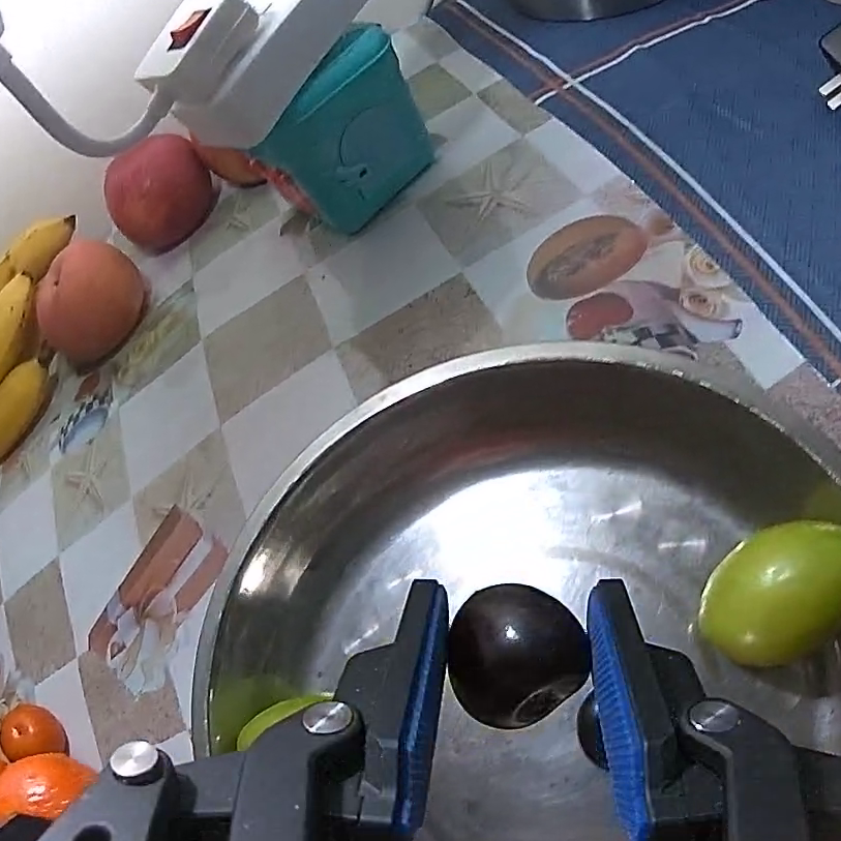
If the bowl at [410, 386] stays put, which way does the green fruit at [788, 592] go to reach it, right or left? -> left
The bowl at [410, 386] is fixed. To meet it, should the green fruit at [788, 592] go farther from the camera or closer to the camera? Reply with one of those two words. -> farther
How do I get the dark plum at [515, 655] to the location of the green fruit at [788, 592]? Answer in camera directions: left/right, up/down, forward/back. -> right by 7.0 cm, up by 0.0 cm and forward by 3.6 cm
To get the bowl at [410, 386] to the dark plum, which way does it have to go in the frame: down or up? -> down
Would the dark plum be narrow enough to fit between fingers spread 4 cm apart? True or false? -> true
